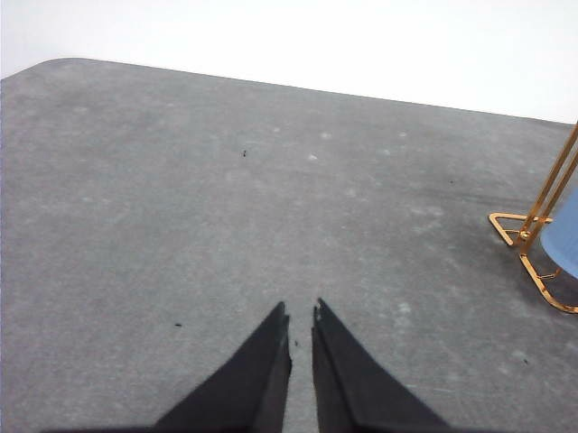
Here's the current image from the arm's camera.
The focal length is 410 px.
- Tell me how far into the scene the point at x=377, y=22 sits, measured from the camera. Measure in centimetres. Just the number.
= 64.2
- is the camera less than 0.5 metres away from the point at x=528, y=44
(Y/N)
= N
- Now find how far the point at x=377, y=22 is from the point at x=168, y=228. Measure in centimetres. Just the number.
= 49.6
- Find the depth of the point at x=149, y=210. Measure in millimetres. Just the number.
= 347
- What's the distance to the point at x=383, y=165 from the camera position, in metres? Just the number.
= 0.486
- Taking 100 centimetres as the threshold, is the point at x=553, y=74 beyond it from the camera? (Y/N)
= N
